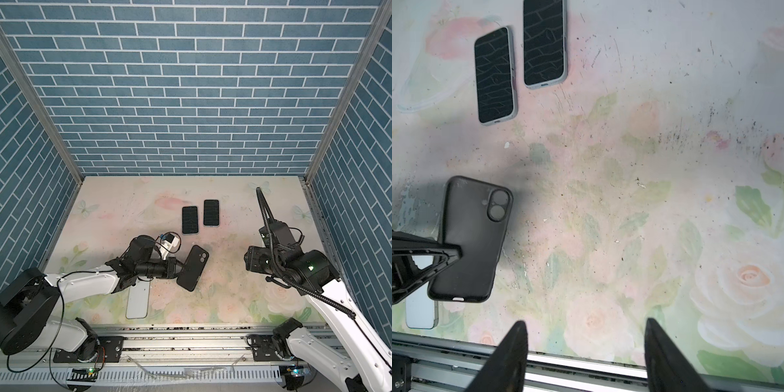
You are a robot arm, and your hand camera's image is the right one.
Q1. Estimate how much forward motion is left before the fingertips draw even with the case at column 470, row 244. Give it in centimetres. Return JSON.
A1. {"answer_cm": 16}

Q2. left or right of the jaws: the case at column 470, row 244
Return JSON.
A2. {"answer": "left"}

